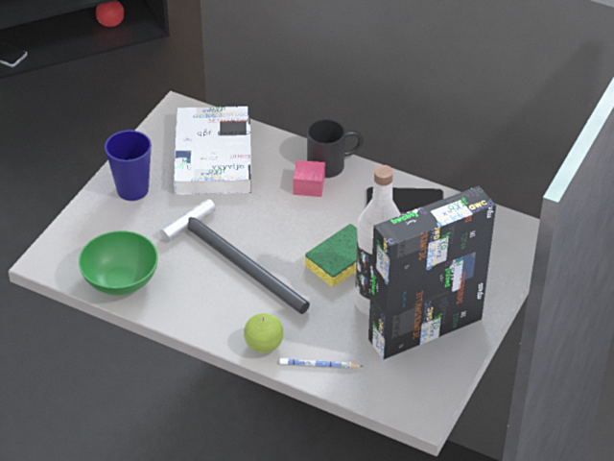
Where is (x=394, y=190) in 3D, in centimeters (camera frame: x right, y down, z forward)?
(16.1, -7.3, 280.0)

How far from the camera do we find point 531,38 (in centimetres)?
269.5

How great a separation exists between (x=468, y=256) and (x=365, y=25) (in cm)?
60.8

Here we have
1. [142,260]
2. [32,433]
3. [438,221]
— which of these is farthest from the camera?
[32,433]

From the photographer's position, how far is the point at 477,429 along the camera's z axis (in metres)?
3.495

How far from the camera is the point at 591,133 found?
2024mm

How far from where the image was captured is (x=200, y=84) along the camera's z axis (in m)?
4.477

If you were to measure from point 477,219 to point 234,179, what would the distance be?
559mm

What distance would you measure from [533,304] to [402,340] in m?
0.472

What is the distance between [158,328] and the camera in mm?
2573

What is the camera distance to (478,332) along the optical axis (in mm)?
2569

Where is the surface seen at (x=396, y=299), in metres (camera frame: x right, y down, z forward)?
(0.143, 0.109, 2.432)

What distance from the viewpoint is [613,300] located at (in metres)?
2.724

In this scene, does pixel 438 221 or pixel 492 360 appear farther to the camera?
pixel 492 360

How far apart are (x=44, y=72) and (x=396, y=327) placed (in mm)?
2315

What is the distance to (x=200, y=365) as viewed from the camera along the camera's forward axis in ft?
12.232

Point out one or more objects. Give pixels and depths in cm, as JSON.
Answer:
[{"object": "block", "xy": [309, 178], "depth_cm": 277.4}, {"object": "bowl", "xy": [118, 262], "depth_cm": 267.4}]

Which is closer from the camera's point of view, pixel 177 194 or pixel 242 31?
pixel 177 194
